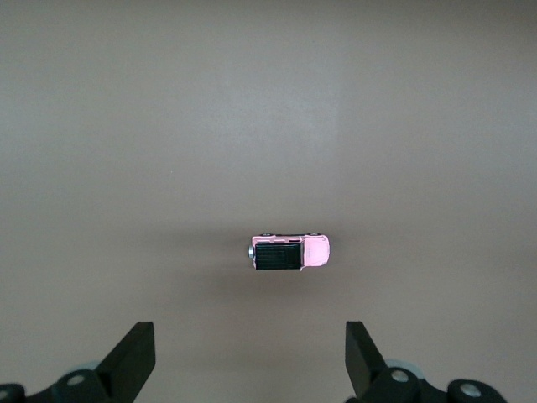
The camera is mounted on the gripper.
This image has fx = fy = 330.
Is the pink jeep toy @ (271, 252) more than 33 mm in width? yep
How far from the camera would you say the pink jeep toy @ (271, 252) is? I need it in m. It's about 0.50 m away.
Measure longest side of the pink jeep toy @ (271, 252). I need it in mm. Looks like 128 mm.
